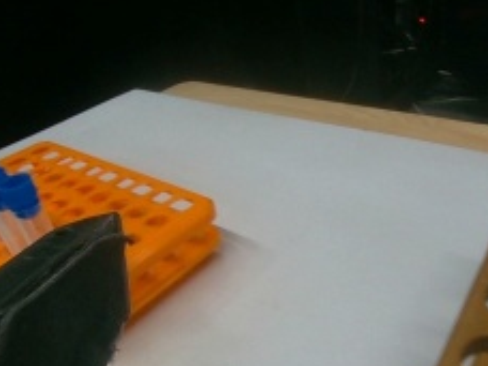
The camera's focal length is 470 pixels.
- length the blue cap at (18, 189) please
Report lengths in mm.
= 22
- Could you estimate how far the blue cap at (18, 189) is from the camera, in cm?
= 22.2
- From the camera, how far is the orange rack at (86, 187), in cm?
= 36.1
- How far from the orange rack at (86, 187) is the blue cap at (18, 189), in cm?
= 14.3
